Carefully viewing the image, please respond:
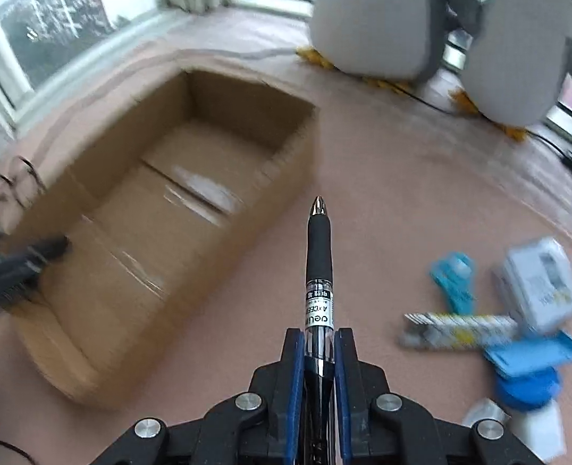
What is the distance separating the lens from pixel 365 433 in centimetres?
6.3

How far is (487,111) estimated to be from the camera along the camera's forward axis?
30.6 centimetres

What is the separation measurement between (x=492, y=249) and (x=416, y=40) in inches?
9.22

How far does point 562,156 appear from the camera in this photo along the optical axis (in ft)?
0.944

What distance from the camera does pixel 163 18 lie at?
514mm

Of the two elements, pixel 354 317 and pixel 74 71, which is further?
pixel 74 71

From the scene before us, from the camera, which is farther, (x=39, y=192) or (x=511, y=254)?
(x=39, y=192)

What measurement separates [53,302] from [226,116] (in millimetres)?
238

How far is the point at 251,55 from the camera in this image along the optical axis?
42.0cm

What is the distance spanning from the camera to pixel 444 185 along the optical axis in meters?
0.271

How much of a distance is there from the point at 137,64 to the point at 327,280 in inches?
20.03

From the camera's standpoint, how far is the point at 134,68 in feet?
1.441

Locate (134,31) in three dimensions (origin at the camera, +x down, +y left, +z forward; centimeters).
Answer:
(-38.0, 29.4, 48.8)

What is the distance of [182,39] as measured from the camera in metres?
0.484

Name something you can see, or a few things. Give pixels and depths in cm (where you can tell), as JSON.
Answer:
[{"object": "long staple box", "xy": [461, 329], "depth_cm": 18.6}, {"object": "blue lid", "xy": [530, 384], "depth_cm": 15.0}, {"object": "black pen", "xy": [320, 257], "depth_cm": 13.4}, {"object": "clear case", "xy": [540, 283]}]

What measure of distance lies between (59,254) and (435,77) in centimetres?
44.2

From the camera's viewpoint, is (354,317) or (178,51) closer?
(354,317)

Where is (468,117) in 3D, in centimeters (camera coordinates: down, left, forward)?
(-14.0, -21.1, 32.7)
